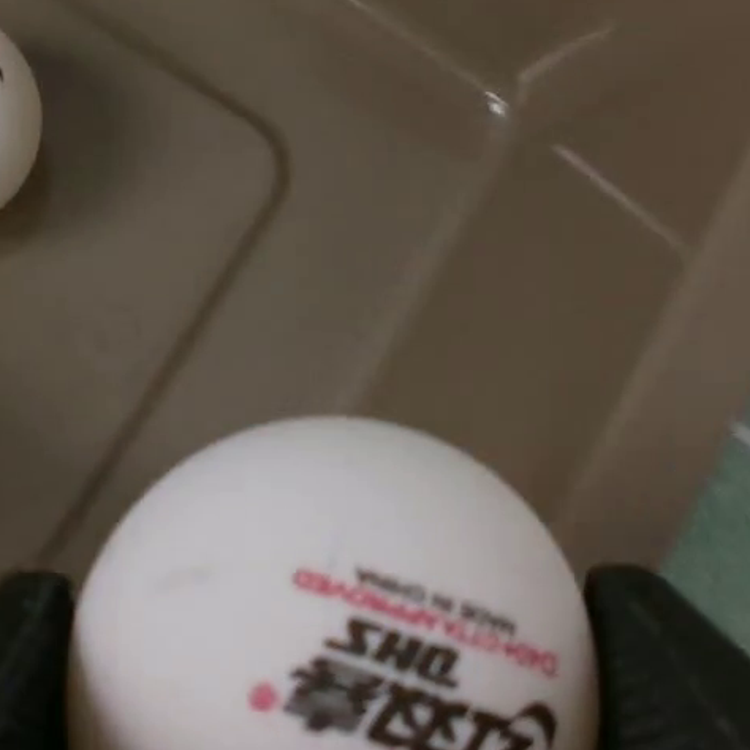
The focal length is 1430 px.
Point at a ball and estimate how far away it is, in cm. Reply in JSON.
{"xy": [333, 663], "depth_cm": 9.2}
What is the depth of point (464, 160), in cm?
27.8
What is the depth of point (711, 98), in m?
0.21
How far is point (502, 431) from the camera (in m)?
0.20
